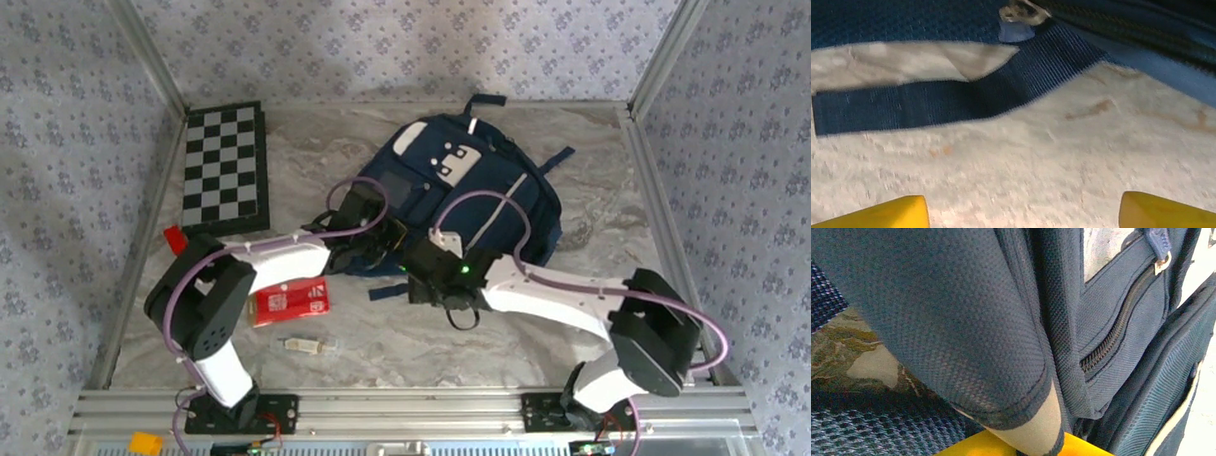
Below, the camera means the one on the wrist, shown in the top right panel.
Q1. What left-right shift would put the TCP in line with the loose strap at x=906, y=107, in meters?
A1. Left 0.063 m.

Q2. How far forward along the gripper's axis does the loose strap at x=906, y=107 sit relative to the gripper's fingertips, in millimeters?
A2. About 81 mm.

